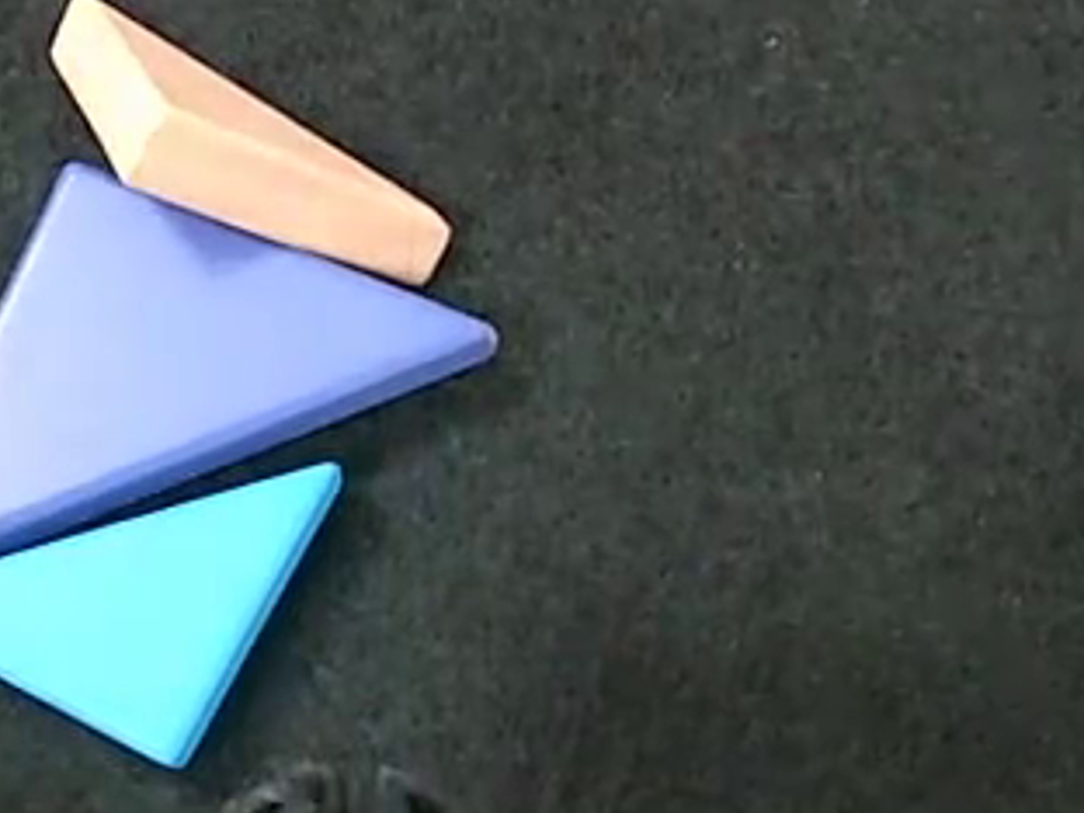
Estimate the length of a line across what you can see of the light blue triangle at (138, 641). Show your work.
Real span ≈ 2.6 cm
Edge pixels: (105, 525), (175, 765)
Span in pixels = √((175 − 105)² + (765 − 525)²) = 250 px
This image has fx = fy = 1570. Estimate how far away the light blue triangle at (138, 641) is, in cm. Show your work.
Depth = focal length × real span ÷ span in pixels = 1570 × 2.6 ÷ 250 = 16.3 cm
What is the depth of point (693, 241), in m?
0.175
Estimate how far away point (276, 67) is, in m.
0.178
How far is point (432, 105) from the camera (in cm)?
17.8
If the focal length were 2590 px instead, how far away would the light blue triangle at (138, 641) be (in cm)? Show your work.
Depth = focal length × real span ÷ span in pixels = 2590 × 2.6 ÷ 250 = 26.9 cm
